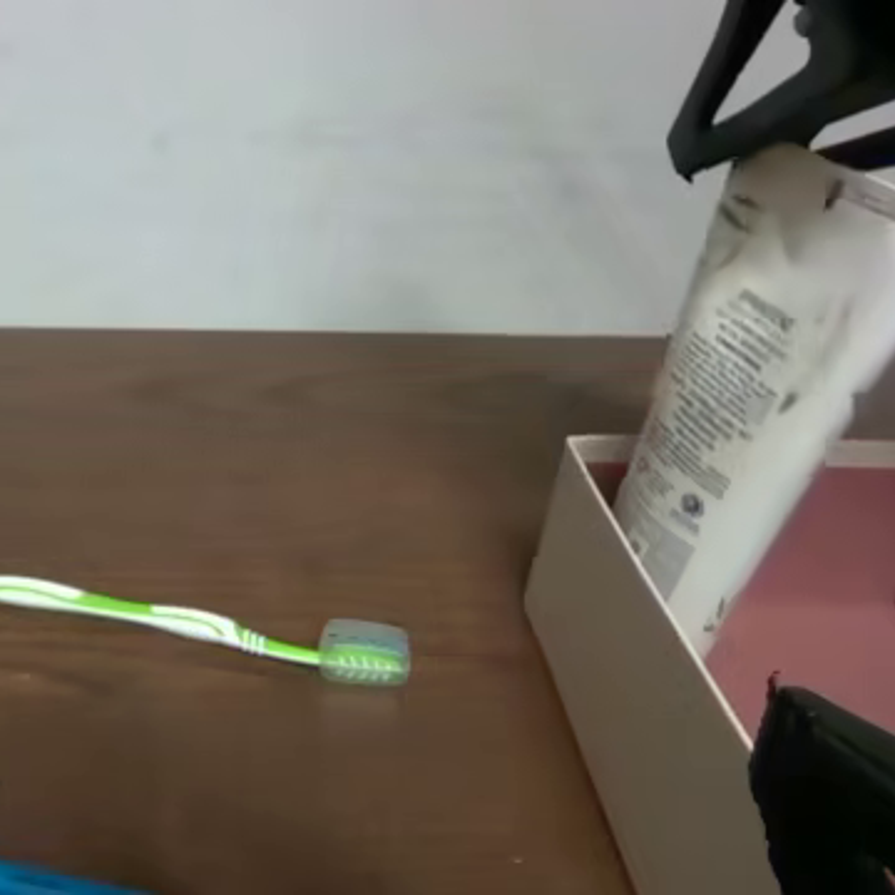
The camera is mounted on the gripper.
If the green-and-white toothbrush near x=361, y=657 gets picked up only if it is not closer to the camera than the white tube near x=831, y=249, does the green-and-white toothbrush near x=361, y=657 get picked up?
yes
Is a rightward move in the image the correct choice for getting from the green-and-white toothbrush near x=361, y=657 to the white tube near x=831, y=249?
yes
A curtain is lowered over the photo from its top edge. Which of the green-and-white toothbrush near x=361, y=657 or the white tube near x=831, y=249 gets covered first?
the white tube
